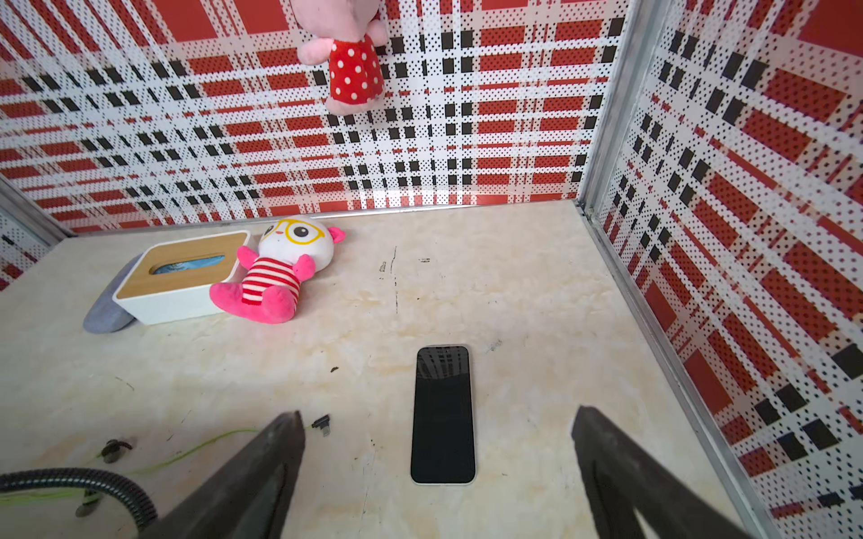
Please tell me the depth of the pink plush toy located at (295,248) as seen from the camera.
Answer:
19 inches.
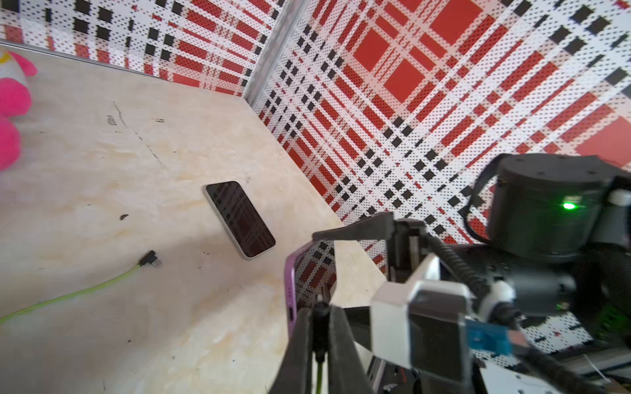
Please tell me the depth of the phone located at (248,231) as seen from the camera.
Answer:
15 inches.
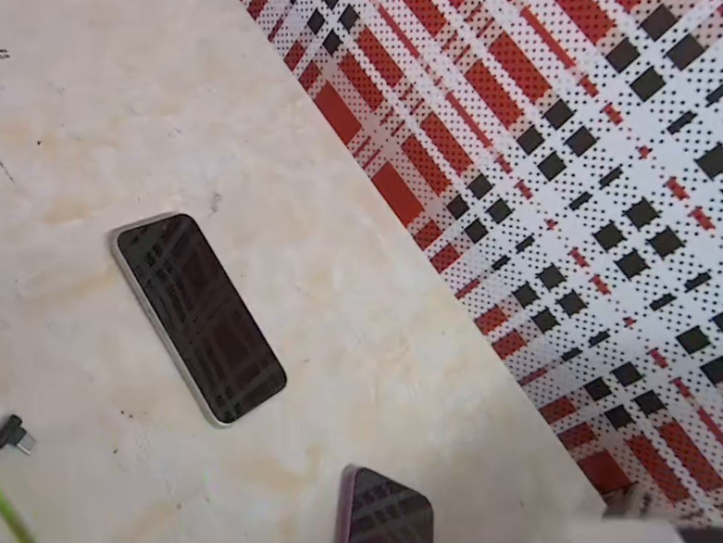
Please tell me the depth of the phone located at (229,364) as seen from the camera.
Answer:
17 inches.
